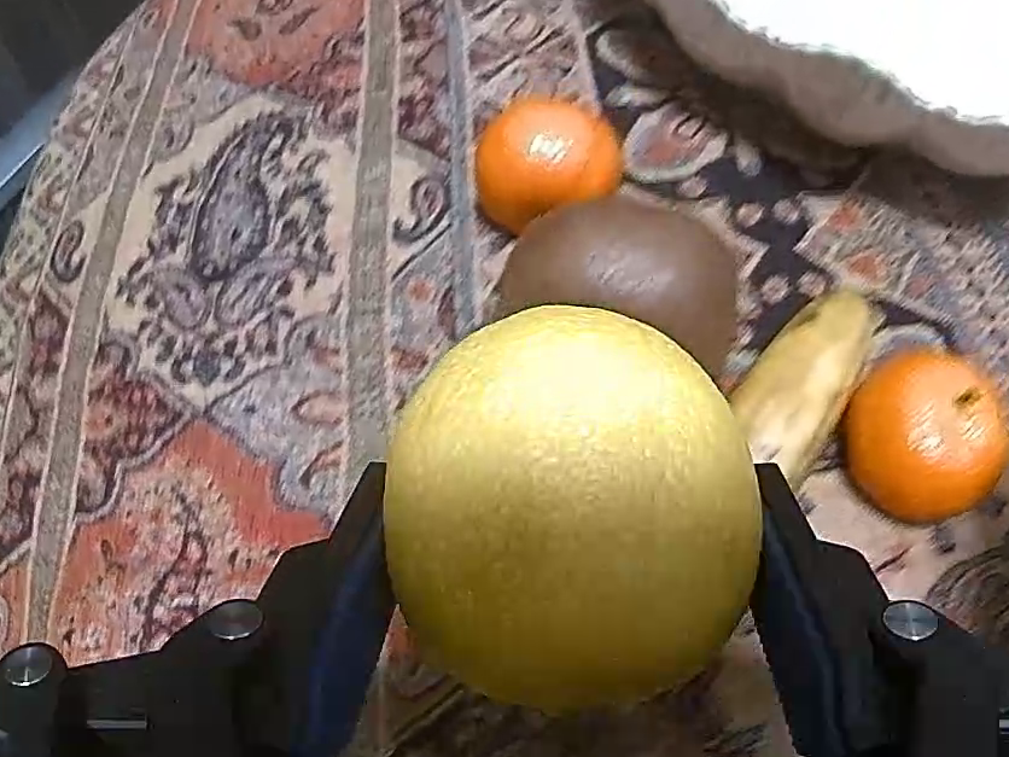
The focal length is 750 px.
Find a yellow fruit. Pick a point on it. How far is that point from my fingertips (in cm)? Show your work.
Where the fingertips would meet: at (569, 483), depth: about 13.1 cm
Yellow fruit: at (575, 508), depth: about 8.4 cm
Forward = object depth - fingertip depth = 8.4 - 13.1 = -4.7 cm
Right of the fingertips: about 0.1 cm
Down from the fingertips: about -0.9 cm
Distance = sqrt(forward^2 + right^2 + down^2) = sqrt((-4.7)^2 + 0.1^2 + (-0.9)^2) = 4.8 cm
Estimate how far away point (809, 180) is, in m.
0.260
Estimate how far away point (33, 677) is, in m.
0.058
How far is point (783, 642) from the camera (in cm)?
8.4
